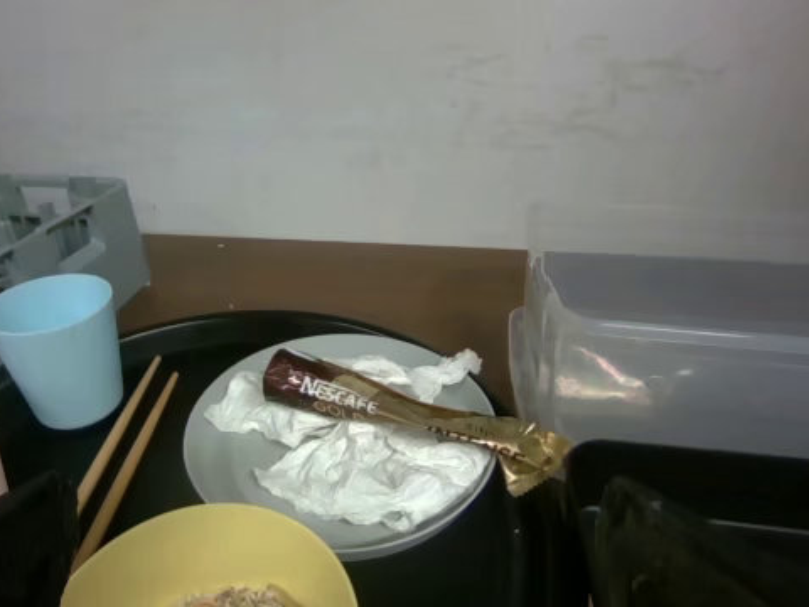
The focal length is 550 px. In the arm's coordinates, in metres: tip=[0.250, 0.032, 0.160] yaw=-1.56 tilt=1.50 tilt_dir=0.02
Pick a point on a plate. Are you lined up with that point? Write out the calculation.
Plate: at (219, 464)
Going straight down, the gripper lands: below the image
Offset right in the image ≈ -0.075 m
Offset up in the image ≈ 0.173 m
Image right, in the arm's axes = (cos(yaw), sin(yaw)) = (cos(-1.56), sin(-1.56)) = (0.011, -1.000)
Image up, in the arm's axes = (-sin(yaw), cos(yaw)) = (1.000, 0.011)
Move = offset right × image right + offset up × image up = -0.075 × (0.011, -1.000) + 0.173 × (1.000, 0.011) = (0.172, 0.077) m
New position = tip + move = (0.250, 0.032) + (0.172, 0.077) = (0.422, 0.109) m
Distance to move = √(0.172² + 0.077²) = 0.188 m
Lined up (within 0.02 m)? 0.188 ≥ 0.02, so no
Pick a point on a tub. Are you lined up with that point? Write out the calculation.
Tub: at (710, 353)
Going straight down, the gripper lands: below the image
Offset right in the image ≈ 0.179 m
Offset up in the image ≈ 0.155 m
Image right, in the arm's axes = (cos(yaw), sin(yaw)) = (cos(-1.56), sin(-1.56)) = (0.011, -1.000)
Image up, in the arm's axes = (-sin(yaw), cos(yaw)) = (1.000, 0.011)
Move = offset right × image right + offset up × image up = 0.179 × (0.011, -1.000) + 0.155 × (1.000, 0.011) = (0.157, -0.177) m
New position = tip + move = (0.250, 0.032) + (0.157, -0.177) = (0.407, -0.145) m
Distance to move = √(0.157² + (-0.177)²) = 0.237 m
Lined up (within 0.02 m)? 0.237 ≥ 0.02, so no
